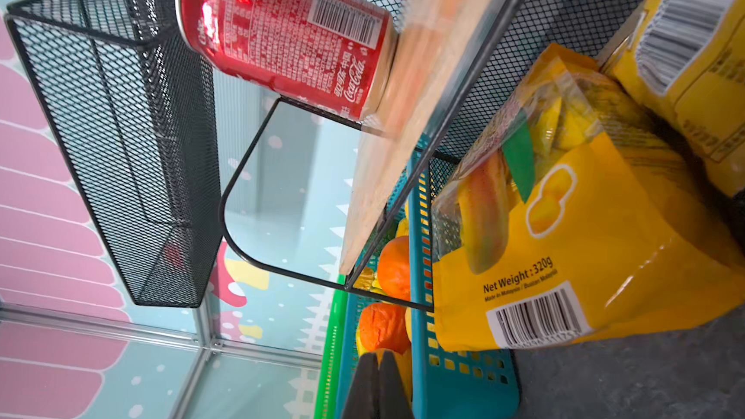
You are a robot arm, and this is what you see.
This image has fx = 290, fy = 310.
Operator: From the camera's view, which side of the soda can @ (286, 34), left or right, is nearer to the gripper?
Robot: Right.
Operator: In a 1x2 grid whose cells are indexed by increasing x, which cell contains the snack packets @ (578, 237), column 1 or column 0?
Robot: Column 1.
